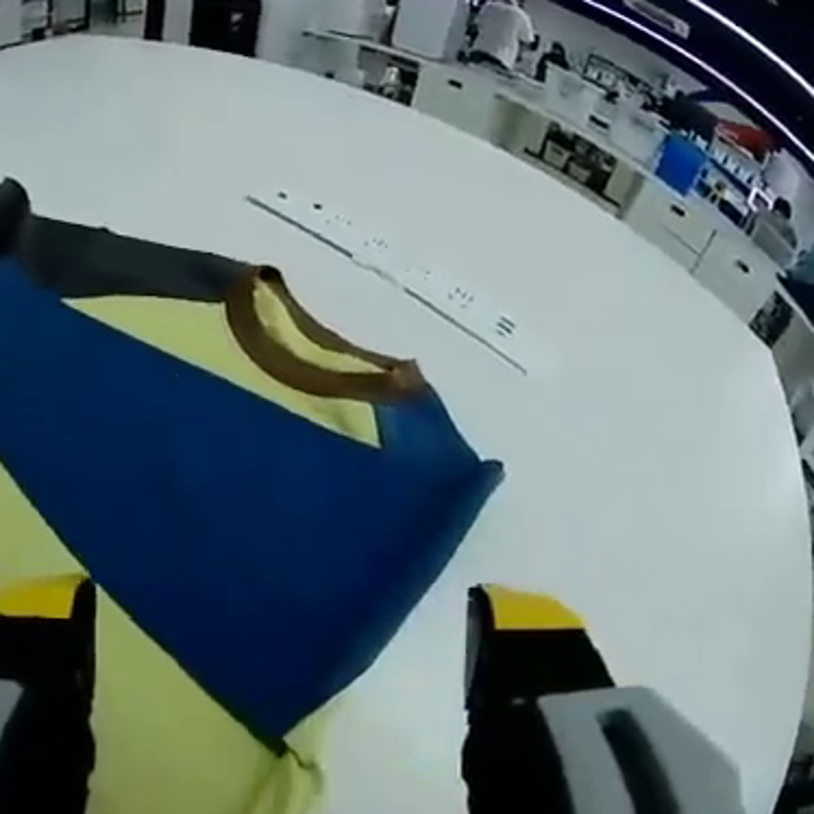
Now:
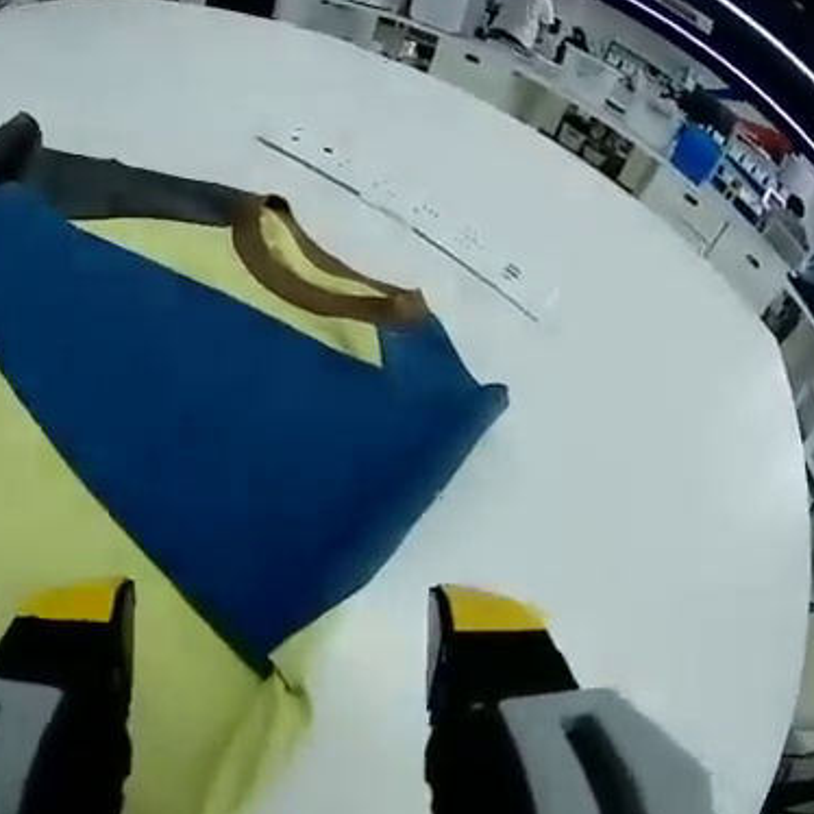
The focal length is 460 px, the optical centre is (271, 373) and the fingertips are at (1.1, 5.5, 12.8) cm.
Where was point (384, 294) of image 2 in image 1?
[380, 369]
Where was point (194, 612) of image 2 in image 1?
[209, 699]
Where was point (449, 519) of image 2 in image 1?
[448, 595]
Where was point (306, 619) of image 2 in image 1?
[315, 704]
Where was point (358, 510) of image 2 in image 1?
[360, 598]
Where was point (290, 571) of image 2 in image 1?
[298, 659]
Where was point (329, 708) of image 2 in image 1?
[342, 779]
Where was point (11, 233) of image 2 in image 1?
[5, 316]
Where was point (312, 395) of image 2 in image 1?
[311, 482]
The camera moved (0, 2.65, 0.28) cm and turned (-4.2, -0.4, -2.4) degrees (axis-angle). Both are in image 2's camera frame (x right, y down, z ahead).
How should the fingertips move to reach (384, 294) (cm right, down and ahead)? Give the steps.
In image 1: (380, 369)
Lens distortion: small
Without the rotation = (380, 369) rotated by (4.2, 0.4, 2.4) degrees = (385, 340)
Disparity in y = 340 - 294 = 46 px
Pixels from centre = 340 - 373 = -33 px
Depth = (focal length * move down - pixels from centre * move ahead) / disparity = (460 * 2.65 - (-33) * 0.28) / 46 = (1219 - (-9.24)) / 46 = 1228.24 / 46 = 26.7 cm
Right of the camera: about 6.7 cm
Down from the camera: about -4.7 cm
From the fingertips = (right, down, depth) - fingertips = (6.7, -4.7, 26.7) - (1.1, 5.5, 12.8) = (5.6, -10.2, 13.9) cm
Between the fingers? no
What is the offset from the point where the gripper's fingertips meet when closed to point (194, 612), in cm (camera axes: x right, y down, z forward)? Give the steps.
In image 1: (209, 699)
Lens distortion: too large to triangulate
Depth by eye: about 14.8 cm
Right of the camera: about -2.8 cm
Down from the camera: about 8.6 cm
From the fingertips = (right, down, depth) - fingertips = (-2.8, 8.6, 14.8) - (1.1, 5.5, 12.8) = (-3.9, 3.1, 2.0) cm
Between the fingers? no
